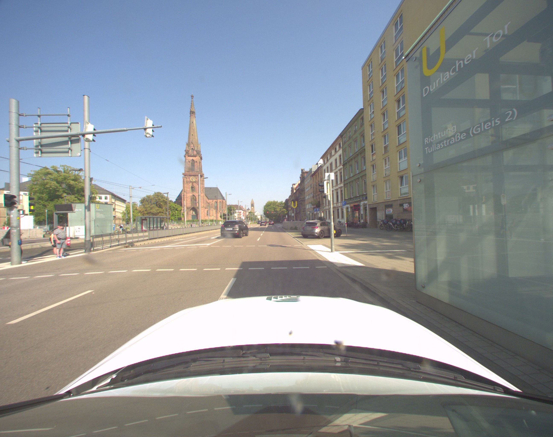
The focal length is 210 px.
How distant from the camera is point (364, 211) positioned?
101 ft

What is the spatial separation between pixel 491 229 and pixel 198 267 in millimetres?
6644

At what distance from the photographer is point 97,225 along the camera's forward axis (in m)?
25.7

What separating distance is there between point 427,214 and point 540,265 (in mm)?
1390

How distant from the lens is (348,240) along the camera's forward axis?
15.0 metres

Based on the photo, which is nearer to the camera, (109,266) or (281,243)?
(109,266)

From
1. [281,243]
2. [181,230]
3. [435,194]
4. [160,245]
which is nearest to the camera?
[435,194]

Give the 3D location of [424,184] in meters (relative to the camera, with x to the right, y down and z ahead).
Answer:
(2.26, -0.50, 3.25)

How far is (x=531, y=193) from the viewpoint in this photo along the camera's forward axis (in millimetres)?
1963

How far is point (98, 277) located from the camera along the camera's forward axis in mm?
5757

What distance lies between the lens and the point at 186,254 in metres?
9.30

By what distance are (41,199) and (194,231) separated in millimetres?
69035

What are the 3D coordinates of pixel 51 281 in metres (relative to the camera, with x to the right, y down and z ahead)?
(-6.07, 1.69, 5.49)

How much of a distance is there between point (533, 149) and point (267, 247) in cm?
1036

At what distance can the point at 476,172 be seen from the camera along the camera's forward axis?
245cm

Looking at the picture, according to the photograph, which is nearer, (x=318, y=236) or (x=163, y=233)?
(x=318, y=236)

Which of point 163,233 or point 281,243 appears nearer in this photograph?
point 281,243

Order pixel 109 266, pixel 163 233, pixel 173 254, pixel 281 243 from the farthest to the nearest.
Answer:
pixel 163 233 > pixel 281 243 > pixel 173 254 > pixel 109 266

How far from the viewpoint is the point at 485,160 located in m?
2.34

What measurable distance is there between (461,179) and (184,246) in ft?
43.9

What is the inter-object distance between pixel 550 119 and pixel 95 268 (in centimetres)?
1056

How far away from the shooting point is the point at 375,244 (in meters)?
12.0

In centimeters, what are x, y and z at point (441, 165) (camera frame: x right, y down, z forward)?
(226, -72, 291)
